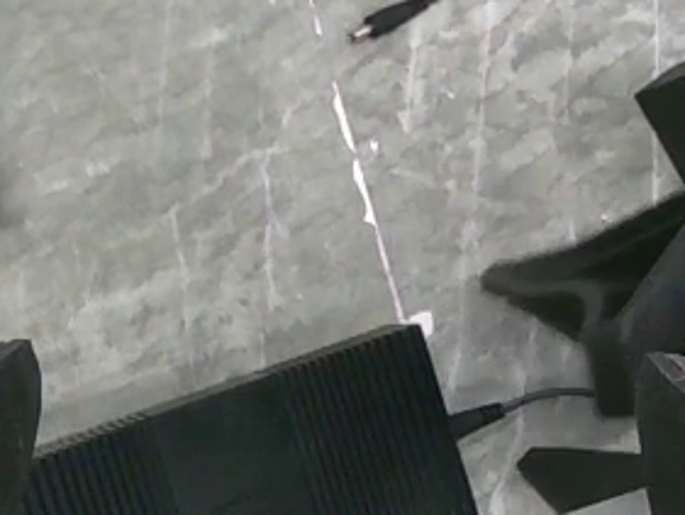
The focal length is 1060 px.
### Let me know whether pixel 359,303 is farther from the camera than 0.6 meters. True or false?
false

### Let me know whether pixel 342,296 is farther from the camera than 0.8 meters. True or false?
false

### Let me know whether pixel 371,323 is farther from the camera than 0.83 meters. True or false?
false

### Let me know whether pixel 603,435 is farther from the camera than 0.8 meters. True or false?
false

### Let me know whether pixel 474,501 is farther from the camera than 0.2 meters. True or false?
true

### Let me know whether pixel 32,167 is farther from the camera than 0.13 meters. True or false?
true

